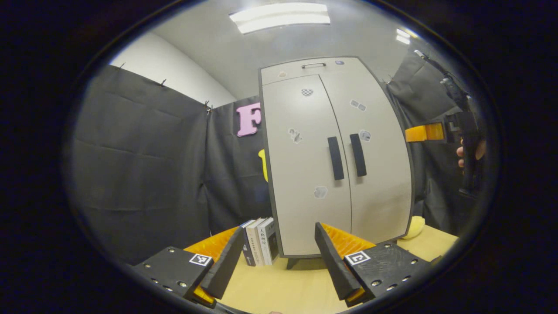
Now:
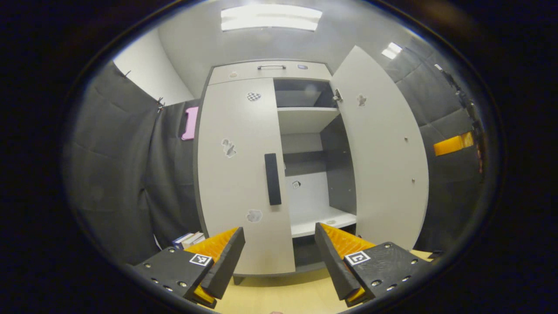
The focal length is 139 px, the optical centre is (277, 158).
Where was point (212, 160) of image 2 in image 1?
[282, 147]
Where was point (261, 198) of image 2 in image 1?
[326, 175]
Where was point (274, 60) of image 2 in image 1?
[312, 59]
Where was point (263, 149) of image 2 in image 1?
[324, 134]
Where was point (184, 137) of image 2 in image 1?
[239, 133]
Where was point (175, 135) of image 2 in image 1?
[230, 133]
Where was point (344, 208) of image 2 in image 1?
hidden
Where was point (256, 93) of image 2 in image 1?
[309, 89]
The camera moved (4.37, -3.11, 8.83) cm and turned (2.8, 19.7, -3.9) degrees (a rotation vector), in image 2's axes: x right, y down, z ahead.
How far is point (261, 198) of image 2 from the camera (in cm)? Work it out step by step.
In image 1: (326, 175)
Lens distortion: too large to triangulate
Estimated depth ≈ 35.1 cm
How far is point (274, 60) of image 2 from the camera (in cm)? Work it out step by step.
In image 1: (312, 59)
Lens distortion: too large to triangulate
Estimated depth ≈ 46.9 cm
